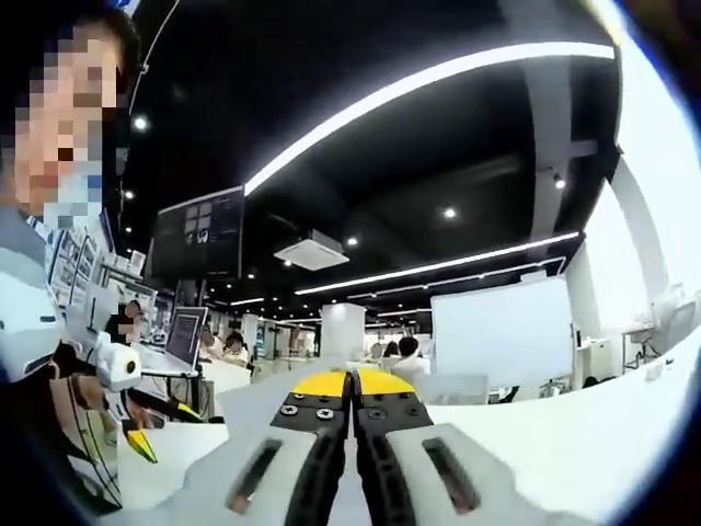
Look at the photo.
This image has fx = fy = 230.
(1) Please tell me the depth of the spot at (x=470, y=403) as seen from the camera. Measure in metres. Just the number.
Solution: 0.86
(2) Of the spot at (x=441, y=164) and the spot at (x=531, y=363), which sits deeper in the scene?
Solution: spot at (x=441, y=164)
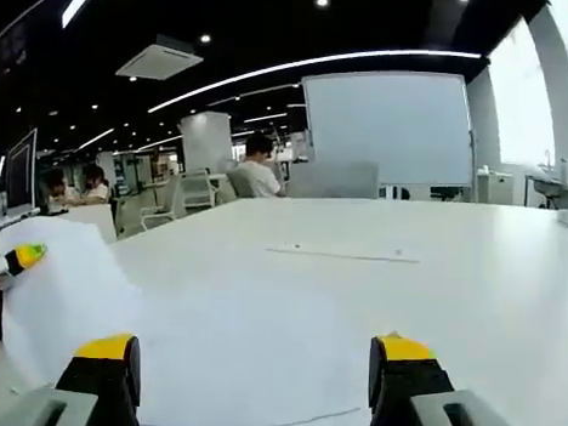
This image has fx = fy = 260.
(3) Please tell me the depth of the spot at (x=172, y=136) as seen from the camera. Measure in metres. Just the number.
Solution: 4.86
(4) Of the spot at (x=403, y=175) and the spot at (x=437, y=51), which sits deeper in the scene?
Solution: spot at (x=437, y=51)
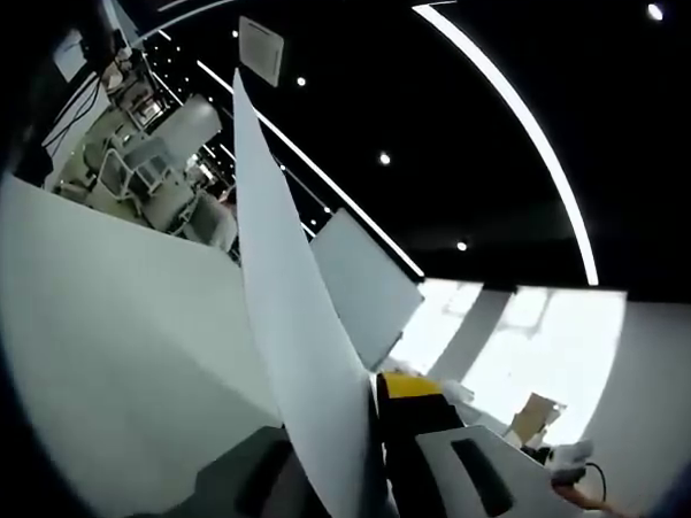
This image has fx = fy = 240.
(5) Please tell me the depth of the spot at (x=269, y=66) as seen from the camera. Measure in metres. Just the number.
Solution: 2.22
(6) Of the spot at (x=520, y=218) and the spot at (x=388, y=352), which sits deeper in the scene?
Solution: spot at (x=520, y=218)
